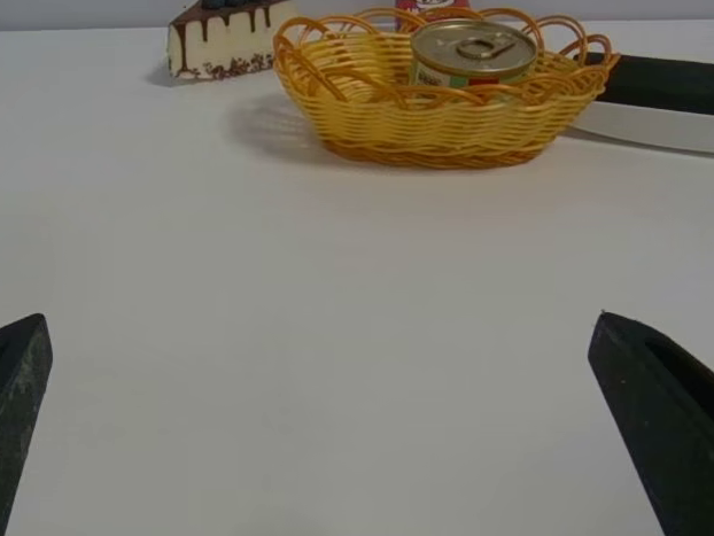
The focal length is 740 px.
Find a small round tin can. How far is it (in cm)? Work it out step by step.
Position in the image: (466, 51)
Opposite edges: (414, 53), (536, 53)
Span in pixels = 536 − 414 = 122 px
Physical span ≈ 6.3 cm
Depth = focal length × physical span / span in pixels = 740 × 6.3 / 122 = 38.2 cm
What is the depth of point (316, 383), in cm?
28.5
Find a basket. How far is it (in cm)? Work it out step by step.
Position in the image: (486, 125)
Opposite edges: (285, 88), (603, 88)
Span in pixels = 603 − 285 = 318 px
Physical span ≈ 16.4 cm
Depth = focal length × physical span / span in pixels = 740 × 16.4 / 318 = 38.2 cm
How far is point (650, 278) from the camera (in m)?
0.331
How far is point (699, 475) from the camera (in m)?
0.092
